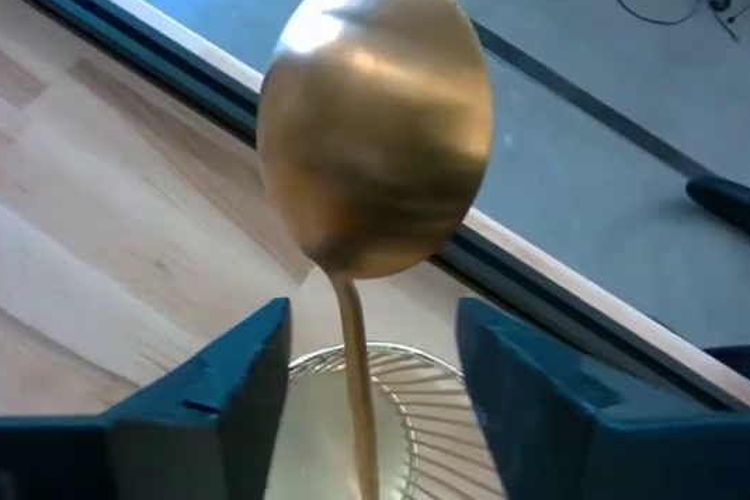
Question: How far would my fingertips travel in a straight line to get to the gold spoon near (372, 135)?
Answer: 4.7 cm

